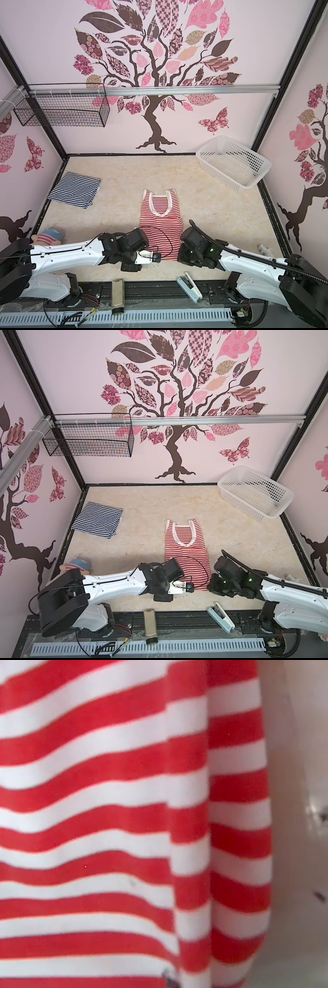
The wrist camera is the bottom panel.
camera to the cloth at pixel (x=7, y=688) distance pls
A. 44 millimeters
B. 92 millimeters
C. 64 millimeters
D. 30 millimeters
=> B
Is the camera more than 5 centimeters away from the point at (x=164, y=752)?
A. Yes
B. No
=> A
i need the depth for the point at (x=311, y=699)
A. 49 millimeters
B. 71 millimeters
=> B
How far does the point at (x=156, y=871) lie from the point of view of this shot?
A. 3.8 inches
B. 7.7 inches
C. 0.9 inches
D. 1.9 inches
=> A
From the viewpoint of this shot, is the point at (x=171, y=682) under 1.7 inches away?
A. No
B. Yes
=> A
